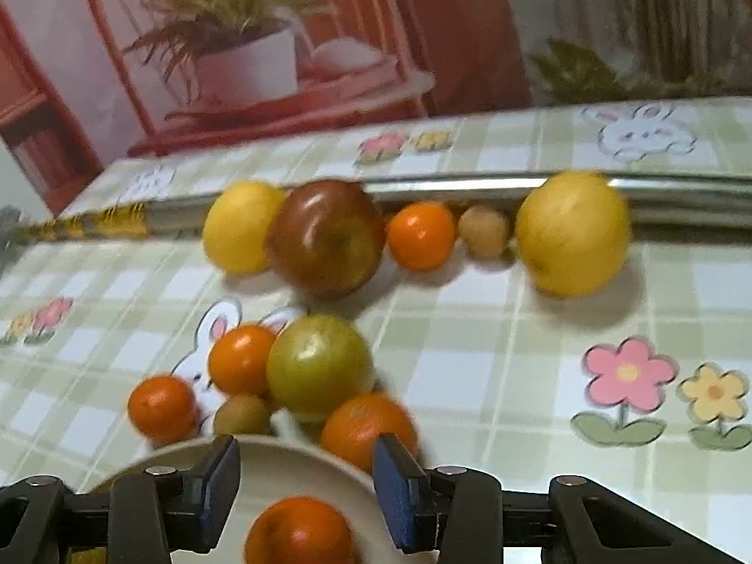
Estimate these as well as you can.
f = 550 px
Measured point to point, the apple near [327, 233] and the tangerine near [421, 233] are 0.049m apart.
In this photo, of the bowl near [275, 469] and the tangerine near [421, 233], the more distant one is the tangerine.
The real width of the tangerine near [421, 233] is roughly 0.037m.
